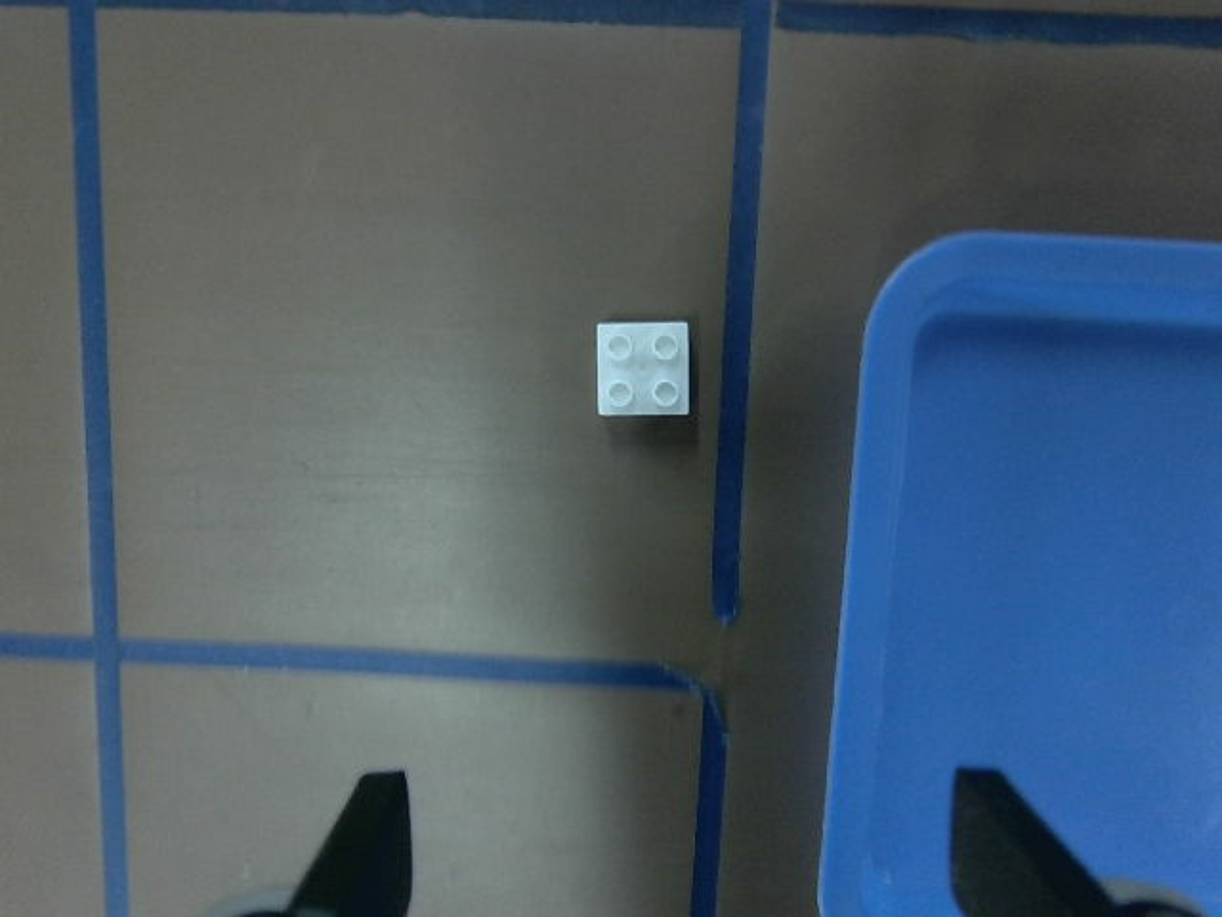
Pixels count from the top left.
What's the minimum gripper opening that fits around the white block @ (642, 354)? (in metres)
~0.032 metres

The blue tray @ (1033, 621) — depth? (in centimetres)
~33.8 centimetres

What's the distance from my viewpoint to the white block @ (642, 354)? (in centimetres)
~31.7 centimetres

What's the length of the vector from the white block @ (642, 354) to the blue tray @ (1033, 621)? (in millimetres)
~182 millimetres

